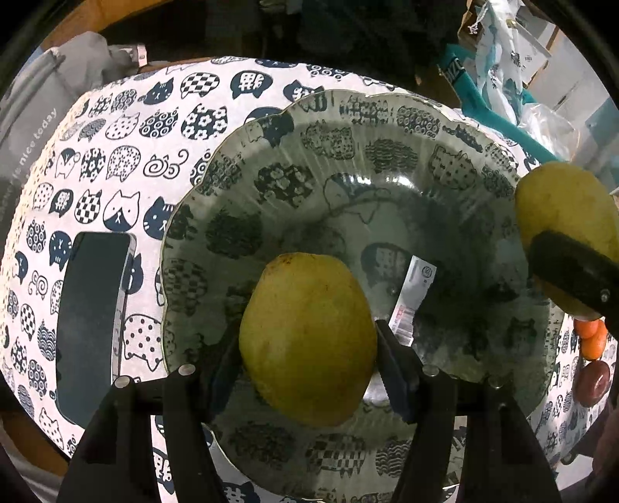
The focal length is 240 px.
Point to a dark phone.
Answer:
(90, 321)

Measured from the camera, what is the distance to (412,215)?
0.518 ft

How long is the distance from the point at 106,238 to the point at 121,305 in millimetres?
57

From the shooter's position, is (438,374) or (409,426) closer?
(438,374)

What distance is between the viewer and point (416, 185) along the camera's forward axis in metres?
0.163

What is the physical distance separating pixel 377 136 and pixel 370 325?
0.145 m

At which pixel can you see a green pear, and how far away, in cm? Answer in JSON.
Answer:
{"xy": [307, 336], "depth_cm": 8.3}

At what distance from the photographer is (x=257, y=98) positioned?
6.22 inches

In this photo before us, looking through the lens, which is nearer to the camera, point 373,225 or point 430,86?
point 373,225

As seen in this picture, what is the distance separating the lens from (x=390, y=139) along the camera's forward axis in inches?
6.44

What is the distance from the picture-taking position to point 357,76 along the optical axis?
16.7cm

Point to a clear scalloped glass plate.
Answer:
[387,115]

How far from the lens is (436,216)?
0.158 m

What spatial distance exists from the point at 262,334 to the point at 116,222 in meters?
0.159

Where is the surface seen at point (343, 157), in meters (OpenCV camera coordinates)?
(0.026, -0.077, 0.164)

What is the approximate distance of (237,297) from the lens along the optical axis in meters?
0.136

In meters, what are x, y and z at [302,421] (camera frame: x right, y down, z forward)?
(-0.002, 0.069, 0.085)

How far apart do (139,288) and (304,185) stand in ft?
0.455

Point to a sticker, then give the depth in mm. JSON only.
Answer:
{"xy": [414, 298], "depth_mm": 142}

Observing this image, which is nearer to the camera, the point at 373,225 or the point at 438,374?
the point at 438,374

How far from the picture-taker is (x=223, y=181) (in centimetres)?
14.2
